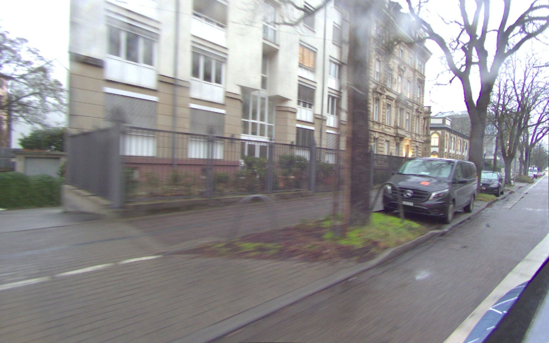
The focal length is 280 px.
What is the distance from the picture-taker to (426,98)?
38.7 meters

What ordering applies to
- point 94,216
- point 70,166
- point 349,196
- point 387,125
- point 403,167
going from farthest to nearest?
point 387,125, point 70,166, point 403,167, point 94,216, point 349,196

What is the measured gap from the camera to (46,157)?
22085 mm

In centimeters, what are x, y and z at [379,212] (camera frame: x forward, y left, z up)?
(832, -319, -125)

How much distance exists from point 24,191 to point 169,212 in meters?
12.0

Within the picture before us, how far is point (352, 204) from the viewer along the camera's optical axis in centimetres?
593

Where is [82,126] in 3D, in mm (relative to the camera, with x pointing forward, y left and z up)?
(10849, 7212, 1542)

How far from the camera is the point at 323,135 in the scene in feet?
72.6

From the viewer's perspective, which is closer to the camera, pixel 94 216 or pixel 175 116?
pixel 94 216

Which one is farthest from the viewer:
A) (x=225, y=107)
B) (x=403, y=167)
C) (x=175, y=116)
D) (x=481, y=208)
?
(x=225, y=107)

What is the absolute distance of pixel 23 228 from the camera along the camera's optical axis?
519 centimetres

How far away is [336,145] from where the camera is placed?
17.4ft

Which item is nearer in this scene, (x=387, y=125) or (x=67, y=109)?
(x=67, y=109)

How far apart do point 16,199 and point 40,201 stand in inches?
102

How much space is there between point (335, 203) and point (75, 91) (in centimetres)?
1064

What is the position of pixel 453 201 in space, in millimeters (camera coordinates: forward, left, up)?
(8183, -5278, -910)

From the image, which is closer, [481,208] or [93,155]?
[93,155]

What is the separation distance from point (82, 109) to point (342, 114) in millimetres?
10251

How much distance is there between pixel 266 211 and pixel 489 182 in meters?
15.7

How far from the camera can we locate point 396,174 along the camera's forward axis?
8927mm

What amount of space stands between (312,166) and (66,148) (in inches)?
367

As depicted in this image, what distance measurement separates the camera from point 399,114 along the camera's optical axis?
32241mm

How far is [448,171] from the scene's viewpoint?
31.1 ft
